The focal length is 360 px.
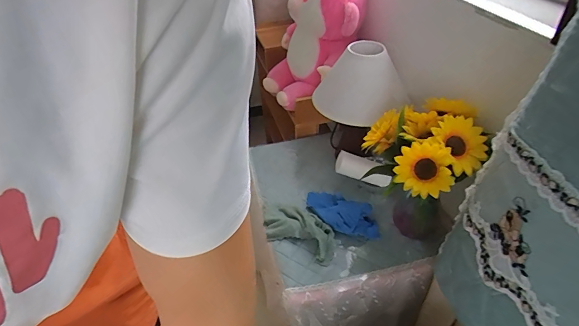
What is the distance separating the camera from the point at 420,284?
727 mm

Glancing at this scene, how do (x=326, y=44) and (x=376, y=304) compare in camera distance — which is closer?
(x=376, y=304)

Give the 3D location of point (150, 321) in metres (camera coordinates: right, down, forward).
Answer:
(-0.161, 0.182, 0.417)

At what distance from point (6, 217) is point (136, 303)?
29.1 cm

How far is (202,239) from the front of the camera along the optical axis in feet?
0.717

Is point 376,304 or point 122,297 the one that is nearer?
point 122,297

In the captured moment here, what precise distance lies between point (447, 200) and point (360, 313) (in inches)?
11.53

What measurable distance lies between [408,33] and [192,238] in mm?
819

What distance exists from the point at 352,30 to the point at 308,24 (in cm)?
11.8

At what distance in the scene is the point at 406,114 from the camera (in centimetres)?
68.2

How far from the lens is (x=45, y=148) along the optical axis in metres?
0.135

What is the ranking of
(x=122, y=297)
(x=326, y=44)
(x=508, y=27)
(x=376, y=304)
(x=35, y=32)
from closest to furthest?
(x=35, y=32) → (x=122, y=297) → (x=508, y=27) → (x=376, y=304) → (x=326, y=44)

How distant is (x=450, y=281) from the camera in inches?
22.84

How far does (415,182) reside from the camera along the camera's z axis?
1.849 ft

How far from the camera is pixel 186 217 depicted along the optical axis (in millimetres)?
205

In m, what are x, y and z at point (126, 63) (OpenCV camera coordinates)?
(-0.061, -0.037, 0.135)

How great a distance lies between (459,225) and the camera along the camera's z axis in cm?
56.4

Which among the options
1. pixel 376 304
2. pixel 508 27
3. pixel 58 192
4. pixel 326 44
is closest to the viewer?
pixel 58 192

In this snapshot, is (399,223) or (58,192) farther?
(399,223)

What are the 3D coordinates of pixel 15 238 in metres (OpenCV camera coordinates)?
(-0.112, 0.031, 0.147)

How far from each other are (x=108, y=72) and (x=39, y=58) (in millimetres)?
21

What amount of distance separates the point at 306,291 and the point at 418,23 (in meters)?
0.623

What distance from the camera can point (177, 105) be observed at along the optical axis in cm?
16.7
